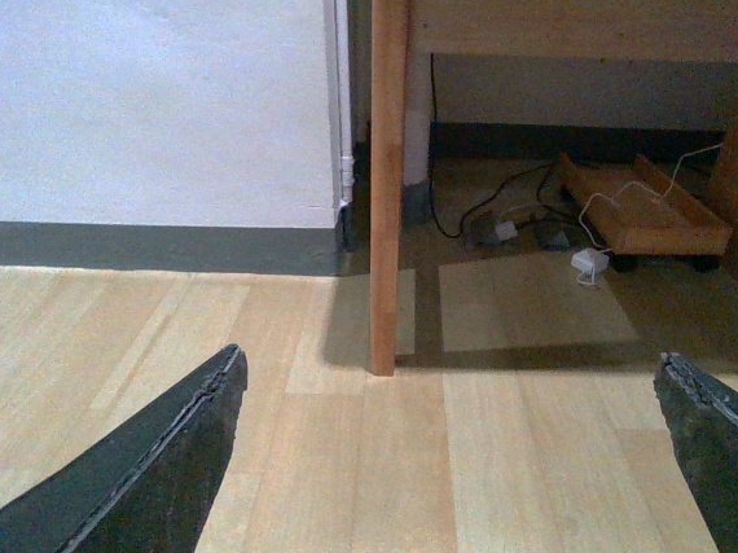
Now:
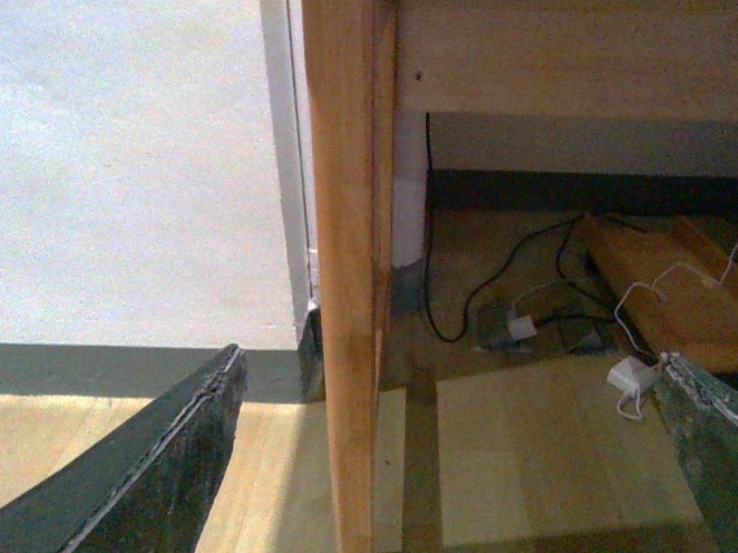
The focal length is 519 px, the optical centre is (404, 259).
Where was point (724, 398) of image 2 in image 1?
on the gripper
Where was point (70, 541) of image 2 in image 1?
on the gripper
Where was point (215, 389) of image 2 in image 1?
on the gripper
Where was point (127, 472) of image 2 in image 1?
on the gripper
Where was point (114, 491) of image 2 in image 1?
on the gripper
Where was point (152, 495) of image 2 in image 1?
on the gripper
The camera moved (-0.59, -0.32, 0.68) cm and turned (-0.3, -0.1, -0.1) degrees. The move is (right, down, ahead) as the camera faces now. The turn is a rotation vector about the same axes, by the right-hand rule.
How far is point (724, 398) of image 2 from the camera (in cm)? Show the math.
Same point in image 1: it moves with the camera, so can't triangulate
Depth ~ 8.5 cm
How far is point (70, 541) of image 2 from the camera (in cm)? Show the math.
Same point in image 1: it moves with the camera, so can't triangulate
Depth ~ 5.8 cm
